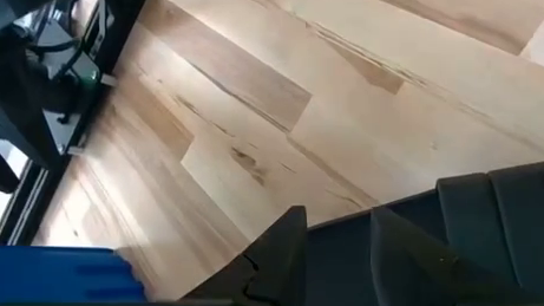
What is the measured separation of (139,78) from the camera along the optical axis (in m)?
0.51

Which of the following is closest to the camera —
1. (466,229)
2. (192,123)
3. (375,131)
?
(466,229)

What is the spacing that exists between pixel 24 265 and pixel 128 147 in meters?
0.18

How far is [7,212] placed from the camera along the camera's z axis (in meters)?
0.63

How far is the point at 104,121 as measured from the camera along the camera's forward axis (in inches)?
21.53

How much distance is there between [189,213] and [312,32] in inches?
8.61

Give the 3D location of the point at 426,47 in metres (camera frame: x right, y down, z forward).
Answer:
(0.113, -0.077, 0.270)

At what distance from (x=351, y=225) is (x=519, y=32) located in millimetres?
167

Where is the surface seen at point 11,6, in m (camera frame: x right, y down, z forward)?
(-0.157, -0.088, 0.247)

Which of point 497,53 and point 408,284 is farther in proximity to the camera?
point 497,53

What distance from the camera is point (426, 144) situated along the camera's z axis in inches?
10.24

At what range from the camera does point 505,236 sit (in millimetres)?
167

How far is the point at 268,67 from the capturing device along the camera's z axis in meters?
0.37

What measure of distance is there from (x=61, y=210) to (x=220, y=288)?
0.60 meters

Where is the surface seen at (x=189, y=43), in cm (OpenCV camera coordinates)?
(-9.4, -12.6, 45.2)

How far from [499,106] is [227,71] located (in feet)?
0.86

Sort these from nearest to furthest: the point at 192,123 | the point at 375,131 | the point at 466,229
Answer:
the point at 466,229
the point at 375,131
the point at 192,123

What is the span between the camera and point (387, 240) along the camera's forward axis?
0.290ft

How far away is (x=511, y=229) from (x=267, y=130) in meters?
0.23

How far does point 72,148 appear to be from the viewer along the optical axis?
561 millimetres

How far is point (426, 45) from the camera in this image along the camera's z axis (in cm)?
27.0

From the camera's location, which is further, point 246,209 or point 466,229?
point 246,209

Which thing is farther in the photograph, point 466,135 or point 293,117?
point 293,117
